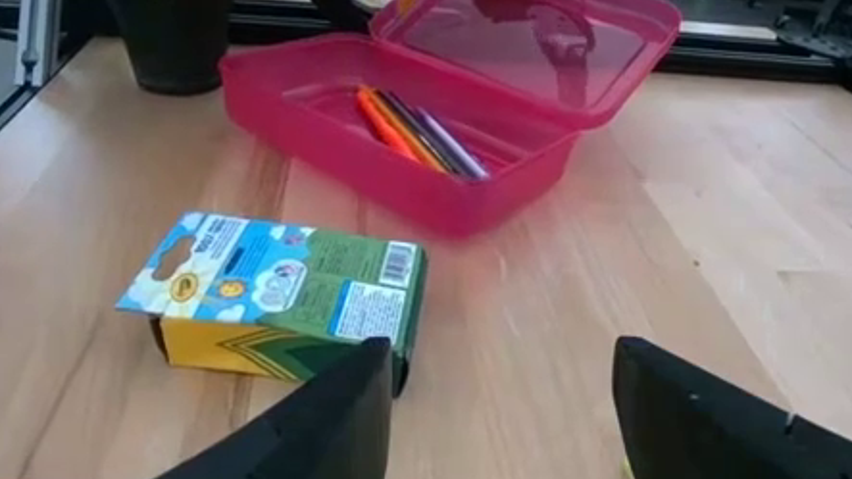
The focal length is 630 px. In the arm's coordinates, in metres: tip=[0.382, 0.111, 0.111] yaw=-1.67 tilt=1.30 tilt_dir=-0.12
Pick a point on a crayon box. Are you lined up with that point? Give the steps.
Crayon box: at (260, 295)
Going straight down, the gripper lands: below the picture
Offset right in the picture ~ -0.077 m
Offset up in the picture ~ 0.118 m
Picture right, in the arm's axes = (cos(yaw), sin(yaw)) = (cos(-1.67), sin(-1.67)) = (-0.099, -0.995)
Picture up, in the arm's axes = (-sin(yaw), cos(yaw)) = (0.995, -0.099)
Move = offset right * picture right + offset up * picture up = -0.077 * (-0.099, -0.995) + 0.118 * (0.995, -0.099) = (0.125, 0.065) m
Goal = tip + move = (0.382, 0.111) + (0.125, 0.065) = (0.507, 0.176) m
Length of the move = sqrt(0.125**2 + 0.065**2) = 0.141 m
Lined up (within 0.02 m)? 0.141 >= 0.02, so no
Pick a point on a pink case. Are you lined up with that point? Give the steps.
Pink case: at (522, 50)
Going straight down, the gripper lands: below the picture
Offset right in the picture ~ 0.054 m
Offset up in the picture ~ 0.381 m
Picture right, in the arm's axes = (cos(yaw), sin(yaw)) = (cos(-1.67), sin(-1.67)) = (-0.099, -0.995)
Picture up, in the arm's axes = (-sin(yaw), cos(yaw)) = (0.995, -0.099)
Move = offset right * picture right + offset up * picture up = 0.054 * (-0.099, -0.995) + 0.381 * (0.995, -0.099) = (0.374, -0.091) m
Goal = tip + move = (0.382, 0.111) + (0.374, -0.091) = (0.756, 0.020) m
Length of the move = sqrt(0.374**2 + (-0.091)**2) = 0.385 m
Lined up (within 0.02 m)? 0.385 >= 0.02, so no
